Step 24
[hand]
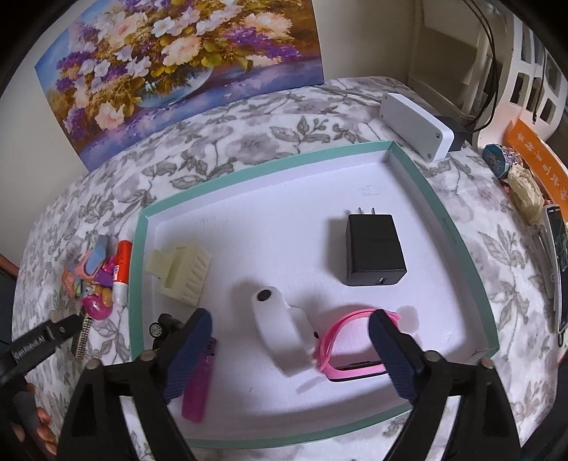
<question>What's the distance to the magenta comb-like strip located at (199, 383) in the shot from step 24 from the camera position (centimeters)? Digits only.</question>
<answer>13.8</answer>
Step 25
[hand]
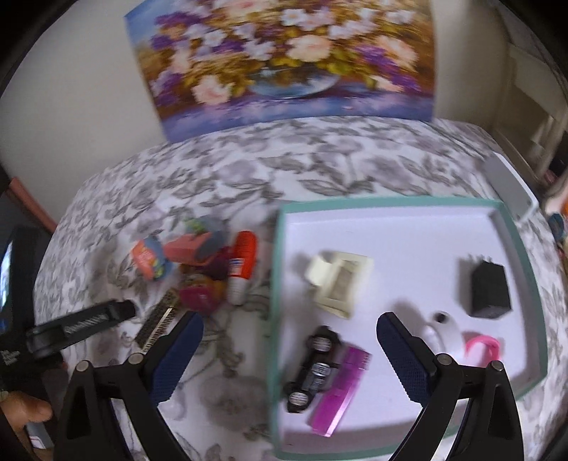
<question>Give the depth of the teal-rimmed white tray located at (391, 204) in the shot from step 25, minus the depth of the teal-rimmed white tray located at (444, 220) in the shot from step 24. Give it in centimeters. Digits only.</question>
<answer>5.1</answer>
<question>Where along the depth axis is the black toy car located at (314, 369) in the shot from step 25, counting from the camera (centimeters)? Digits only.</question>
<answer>13.7</answer>
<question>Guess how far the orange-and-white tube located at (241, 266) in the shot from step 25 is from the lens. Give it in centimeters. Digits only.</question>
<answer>20.6</answer>
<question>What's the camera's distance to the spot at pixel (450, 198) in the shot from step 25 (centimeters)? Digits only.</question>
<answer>19.0</answer>
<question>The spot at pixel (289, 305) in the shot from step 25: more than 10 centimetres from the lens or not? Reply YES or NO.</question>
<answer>YES</answer>
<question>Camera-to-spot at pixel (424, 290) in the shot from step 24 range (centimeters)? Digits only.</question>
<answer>15.6</answer>
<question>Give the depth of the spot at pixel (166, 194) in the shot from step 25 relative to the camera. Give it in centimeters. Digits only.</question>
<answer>32.0</answer>
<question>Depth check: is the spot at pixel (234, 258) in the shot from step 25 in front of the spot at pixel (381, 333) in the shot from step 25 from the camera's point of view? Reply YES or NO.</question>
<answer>NO</answer>
